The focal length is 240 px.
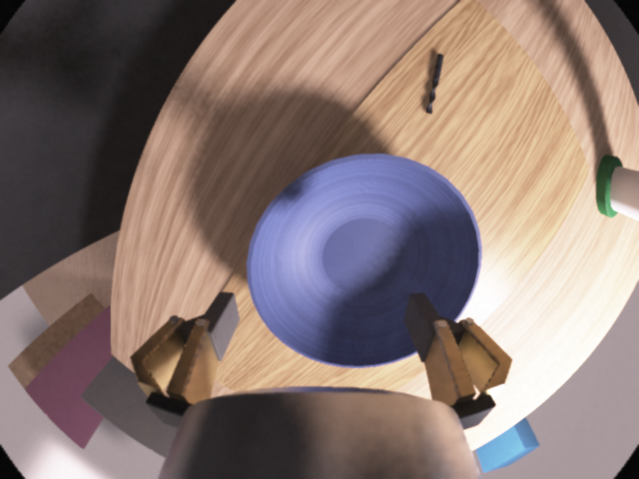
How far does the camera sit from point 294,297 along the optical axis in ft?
0.628

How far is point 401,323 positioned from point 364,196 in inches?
4.61

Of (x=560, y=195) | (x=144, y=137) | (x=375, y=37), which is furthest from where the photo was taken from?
(x=144, y=137)

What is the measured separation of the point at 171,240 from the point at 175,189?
2.11 inches

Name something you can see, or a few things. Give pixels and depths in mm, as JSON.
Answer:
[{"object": "bowl", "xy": [361, 257], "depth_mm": 194}]

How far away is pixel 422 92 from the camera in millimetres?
149

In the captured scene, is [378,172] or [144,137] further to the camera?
[144,137]

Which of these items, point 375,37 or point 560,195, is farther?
point 560,195

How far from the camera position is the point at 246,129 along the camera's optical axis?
0.168 m

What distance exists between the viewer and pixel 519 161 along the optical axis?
15.8 centimetres

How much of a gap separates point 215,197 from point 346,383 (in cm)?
26.1

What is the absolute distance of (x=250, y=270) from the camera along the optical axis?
152mm

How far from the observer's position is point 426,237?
177 mm

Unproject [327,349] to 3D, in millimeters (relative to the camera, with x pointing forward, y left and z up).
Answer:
(188, -7, -95)

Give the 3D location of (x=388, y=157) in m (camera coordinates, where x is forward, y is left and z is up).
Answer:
(0.123, -0.039, 0.046)

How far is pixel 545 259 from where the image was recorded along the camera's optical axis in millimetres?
192

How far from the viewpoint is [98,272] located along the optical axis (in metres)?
1.359

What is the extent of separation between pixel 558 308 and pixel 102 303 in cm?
275.2
